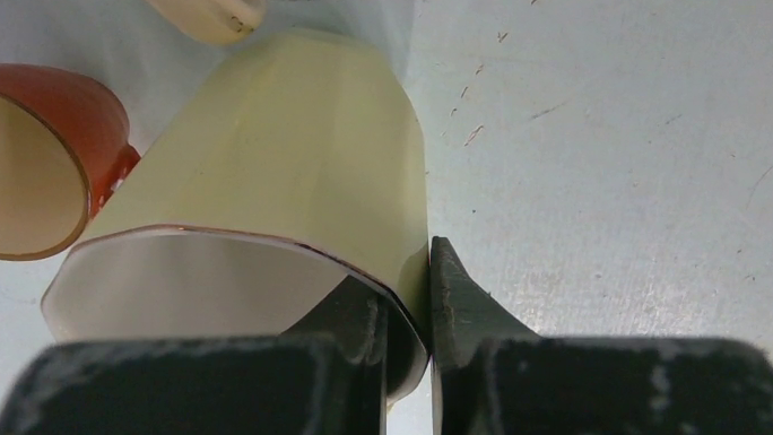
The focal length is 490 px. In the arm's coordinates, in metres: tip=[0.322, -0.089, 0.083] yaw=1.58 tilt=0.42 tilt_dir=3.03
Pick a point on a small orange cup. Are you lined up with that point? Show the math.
Small orange cup: at (40, 157)
Where the gripper would land: (411, 154)
Error right in the picture ≈ -0.120 m
Error up in the picture ≈ 0.024 m
Picture right, in the arm's axes = (cos(yaw), sin(yaw)) = (cos(1.58), sin(1.58)) = (-0.009, 1.000)
Picture up, in the arm's axes = (-sin(yaw), cos(yaw)) = (-1.000, -0.009)
Move = error right * picture right + error up * picture up = -0.120 * (-0.009, 1.000) + 0.024 * (-1.000, -0.009) = (-0.023, -0.120) m
Goal = tip + move = (0.322, -0.089) + (-0.023, -0.120) = (0.299, -0.209) m
Distance to move = sqrt((-0.023)^2 + (-0.120)^2) = 0.122 m
Lined up (within 0.02 m)? 0.122 >= 0.02, so no
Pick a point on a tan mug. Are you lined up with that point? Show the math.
Tan mug: at (267, 206)
Where the gripper would land: (411, 154)
Error right in the picture ≈ -0.030 m
Error up in the picture ≈ 0.041 m, ignoring height (the point only appears below the landing spot because of the viewpoint)
Picture right, in the arm's axes = (cos(yaw), sin(yaw)) = (cos(1.58), sin(1.58)) = (-0.009, 1.000)
Picture up, in the arm's axes = (-sin(yaw), cos(yaw)) = (-1.000, -0.009)
Move = error right * picture right + error up * picture up = -0.030 * (-0.009, 1.000) + 0.041 * (-1.000, -0.009) = (-0.041, -0.030) m
Goal = tip + move = (0.322, -0.089) + (-0.041, -0.030) = (0.281, -0.119) m
Distance to move = sqrt((-0.041)^2 + (-0.030)^2) = 0.051 m
Lined up (within 0.02 m)? 0.051 >= 0.02, so no
